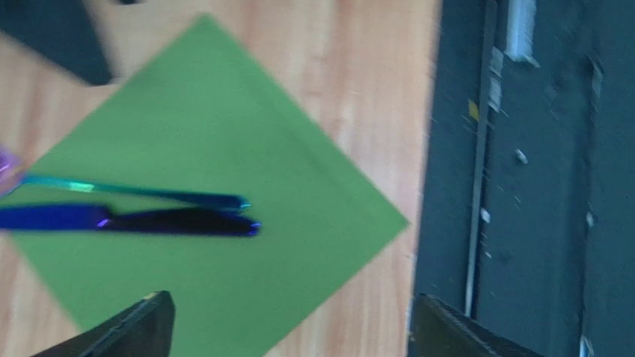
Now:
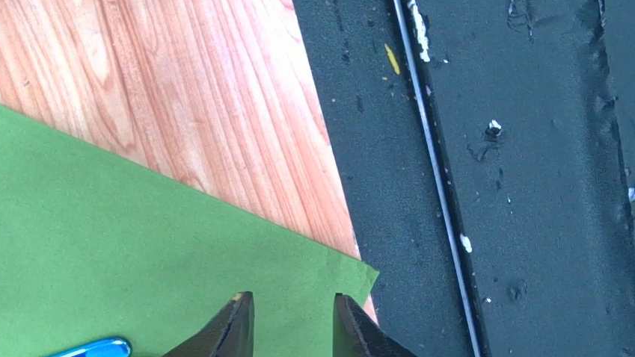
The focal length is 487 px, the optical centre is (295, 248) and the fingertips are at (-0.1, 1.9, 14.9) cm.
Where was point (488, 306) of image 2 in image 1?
[487, 259]
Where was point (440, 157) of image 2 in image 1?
[486, 163]
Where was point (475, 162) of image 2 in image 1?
[504, 172]
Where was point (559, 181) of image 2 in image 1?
[550, 199]
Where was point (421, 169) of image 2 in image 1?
[468, 175]
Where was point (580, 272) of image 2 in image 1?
[550, 260]
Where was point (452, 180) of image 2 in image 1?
[488, 176]
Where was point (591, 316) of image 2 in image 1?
[549, 288]
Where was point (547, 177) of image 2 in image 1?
[544, 195]
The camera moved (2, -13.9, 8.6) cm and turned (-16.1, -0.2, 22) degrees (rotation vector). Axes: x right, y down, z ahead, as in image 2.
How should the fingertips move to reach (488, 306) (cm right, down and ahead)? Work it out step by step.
In image 1: (487, 259)
Lens distortion: small
With the camera's turn undone = (487, 259) rotated by (16.1, 0.2, -22) degrees = (462, 44)
Shift in y = 44 - 306 = -262 px
Pixels from centre = 44 - 248 = -204 px
Depth = (focal length * move down - pixels from centre * move ahead) / shift = (487 * (-13.9) - (-204) * 8.6) / (-262) = (-6769.3 - (-1754.4)) / (-262) = -5014.9 / (-262) = 19.1 cm
Right of the camera = (x - centre x) * depth / focal length = (488 - 295) * 19.1 / 487 = 7.6 cm
Down from the camera = (y - centre y) * depth / focal length = (306 - 248) * 19.1 / 487 = 2.3 cm
Offset = (right, down, depth) - fingertips = (7.6, 2.3, 19.1) - (-0.1, 1.9, 14.9) = (7.7, 0.4, 4.2) cm
If I closed now, would that point be between the fingertips? no
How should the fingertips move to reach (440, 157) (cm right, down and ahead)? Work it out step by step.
In image 1: (486, 163)
Lens distortion: small
With the camera's turn undone = (486, 163) rotated by (16.1, 0.2, -22) degrees = (431, -64)
Shift in y = -64 - 157 = -221 px
Pixels from centre = -64 - 248 = -312 px
Depth = (focal length * move down - pixels from centre * move ahead) / shift = (487 * (-13.9) - (-312) * 8.6) / (-221) = (-6769.3 - (-2683.2)) / (-221) = -4086.1 / (-221) = 18.5 cm
Right of the camera = (x - centre x) * depth / focal length = (440 - 295) * 18.5 / 487 = 5.5 cm
Down from the camera = (y - centre y) * depth / focal length = (157 - 248) * 18.5 / 487 = -3.5 cm
Offset = (right, down, depth) - fingertips = (5.5, -3.5, 18.5) - (-0.1, 1.9, 14.9) = (5.6, -5.4, 3.6) cm
If I closed now, would that point be between the fingertips? no
